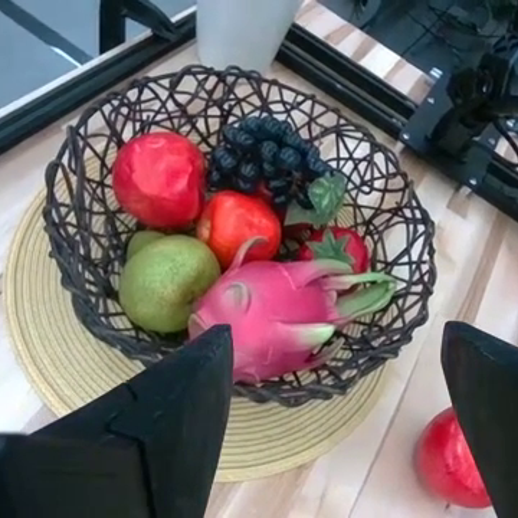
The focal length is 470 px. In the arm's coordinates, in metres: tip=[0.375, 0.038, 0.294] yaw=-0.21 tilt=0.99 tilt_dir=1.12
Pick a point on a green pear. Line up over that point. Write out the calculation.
Green pear: pixel (170, 272)
Where the gripper would land: (175, 504)
Error right in the image ~ -0.034 m
Error up in the image ~ 0.144 m
Image right, in the arm's axes = (cos(yaw), sin(yaw)) = (cos(-0.21), sin(-0.21)) = (0.978, -0.208)
Image up, in the arm's axes = (-sin(yaw), cos(yaw)) = (0.208, 0.978)
Move = error right * image right + error up * image up = -0.034 * (0.978, -0.208) + 0.144 * (0.208, 0.978) = (-0.003, 0.148) m
New position = tip + move = (0.375, 0.038) + (-0.003, 0.148) = (0.372, 0.186) m
Distance to move = sqrt((-0.003)**2 + 0.148**2) = 0.148 m
Lined up before moving (within 0.02 m)? 0.148 >= 0.02, so no
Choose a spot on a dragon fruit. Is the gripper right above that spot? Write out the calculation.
Dragon fruit: pixel (282, 308)
Where the gripper would land: (175, 504)
Error right in the image ~ 0.044 m
Error up in the image ~ 0.112 m
Image right, in the arm's axes = (cos(yaw), sin(yaw)) = (cos(-0.21), sin(-0.21)) = (0.978, -0.208)
Image up, in the arm's axes = (-sin(yaw), cos(yaw)) = (0.208, 0.978)
Move = error right * image right + error up * image up = 0.044 * (0.978, -0.208) + 0.112 * (0.208, 0.978) = (0.066, 0.100) m
New position = tip + move = (0.375, 0.038) + (0.066, 0.100) = (0.441, 0.138) m
Distance to move = sqrt(0.066**2 + 0.100**2) = 0.120 m
Lined up (within 0.02 m)? 0.120 >= 0.02, so no
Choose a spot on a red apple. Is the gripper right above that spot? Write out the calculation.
Red apple: pixel (157, 170)
Where the gripper would land: (175, 504)
Error right in the image ~ -0.058 m
Error up in the image ~ 0.225 m
Image right, in the arm's axes = (cos(yaw), sin(yaw)) = (cos(-0.21), sin(-0.21)) = (0.978, -0.208)
Image up, in the arm's axes = (-sin(yaw), cos(yaw)) = (0.208, 0.978)
Move = error right * image right + error up * image up = -0.058 * (0.978, -0.208) + 0.225 * (0.208, 0.978) = (-0.010, 0.232) m
New position = tip + move = (0.375, 0.038) + (-0.010, 0.232) = (0.365, 0.270) m
Distance to move = sqrt((-0.010)**2 + 0.232**2) = 0.232 m
Lined up (within 0.02 m)? 0.232 >= 0.02, so no
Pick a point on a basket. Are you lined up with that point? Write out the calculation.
Basket: pixel (196, 100)
Where the gripper would land: (175, 504)
Error right in the image ~ -0.039 m (measured parallel to the ground, though from here the point appears right of the landing spot)
Error up in the image ~ 0.335 m
Image right, in the arm's axes = (cos(yaw), sin(yaw)) = (cos(-0.21), sin(-0.21)) = (0.978, -0.208)
Image up, in the arm's axes = (-sin(yaw), cos(yaw)) = (0.208, 0.978)
Move = error right * image right + error up * image up = -0.039 * (0.978, -0.208) + 0.335 * (0.208, 0.978) = (0.032, 0.336) m
New position = tip + move = (0.375, 0.038) + (0.032, 0.336) = (0.407, 0.374) m
Distance to move = sqrt(0.032**2 + 0.336**2) = 0.338 m
Lined up (within 0.02 m)? 0.338 >= 0.02, so no
